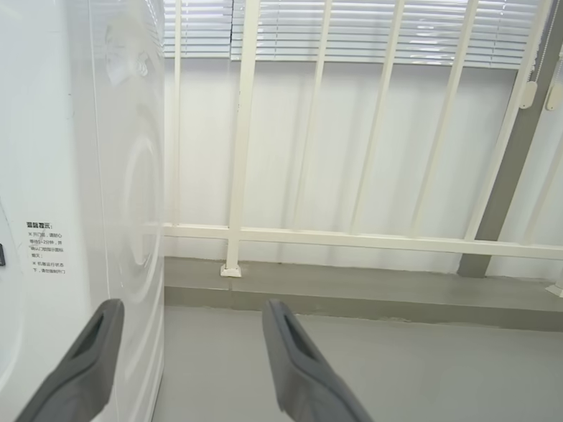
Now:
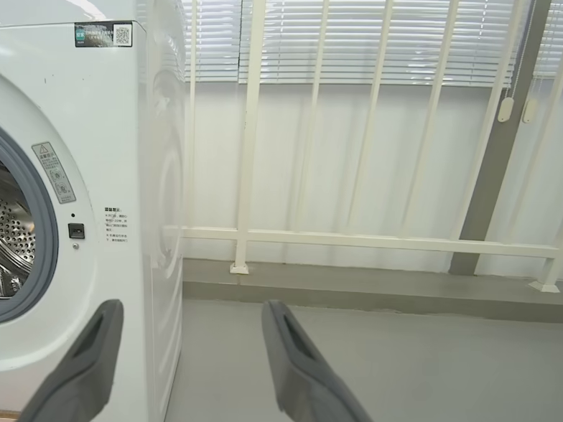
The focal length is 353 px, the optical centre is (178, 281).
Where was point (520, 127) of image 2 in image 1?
[543, 115]
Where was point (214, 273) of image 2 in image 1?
[202, 277]
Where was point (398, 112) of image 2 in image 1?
[410, 95]
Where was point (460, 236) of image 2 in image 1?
[476, 236]
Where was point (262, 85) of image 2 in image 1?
[258, 63]
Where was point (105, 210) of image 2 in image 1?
[29, 226]
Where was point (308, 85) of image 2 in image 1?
[311, 63]
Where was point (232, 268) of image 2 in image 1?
[223, 270]
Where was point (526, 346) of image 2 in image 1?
[550, 362]
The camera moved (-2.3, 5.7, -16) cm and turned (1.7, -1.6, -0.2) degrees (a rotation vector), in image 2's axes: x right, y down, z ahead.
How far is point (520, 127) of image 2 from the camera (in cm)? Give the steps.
In image 1: (543, 115)
Lens distortion: too large to triangulate
Depth by eye ≈ 124.7 cm
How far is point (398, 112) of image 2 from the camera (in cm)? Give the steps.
In image 1: (410, 95)
Lens distortion: too large to triangulate
Depth by eye ≈ 129.1 cm
